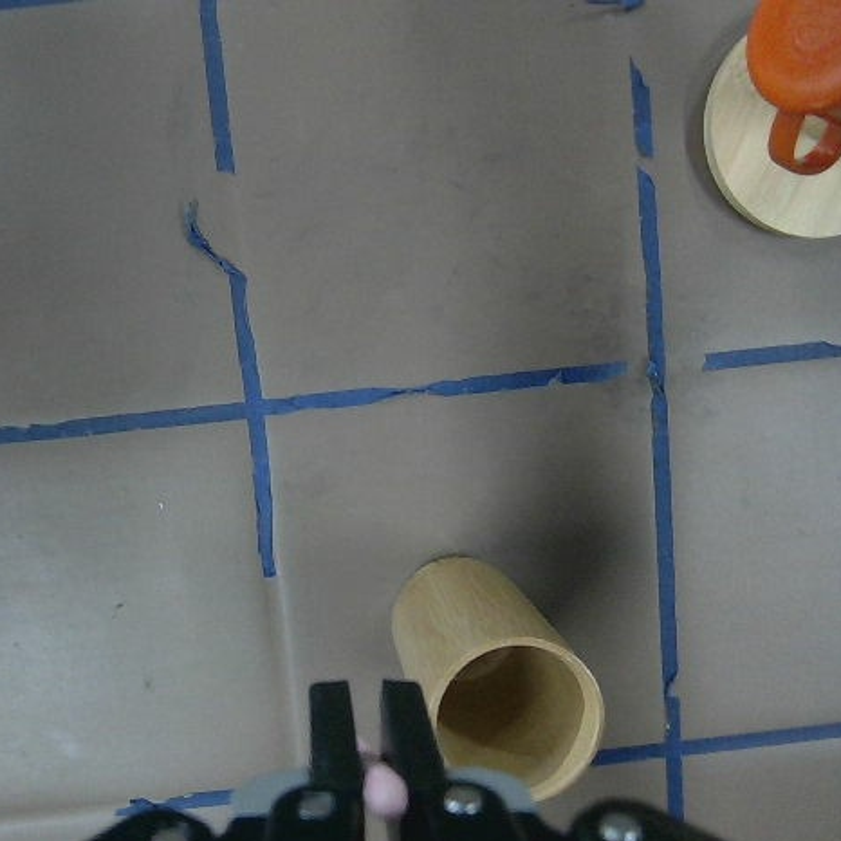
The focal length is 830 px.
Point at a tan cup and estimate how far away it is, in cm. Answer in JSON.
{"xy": [513, 702], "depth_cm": 45.9}
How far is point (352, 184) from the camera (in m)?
0.47
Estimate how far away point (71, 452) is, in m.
0.49
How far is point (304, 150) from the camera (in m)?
0.47
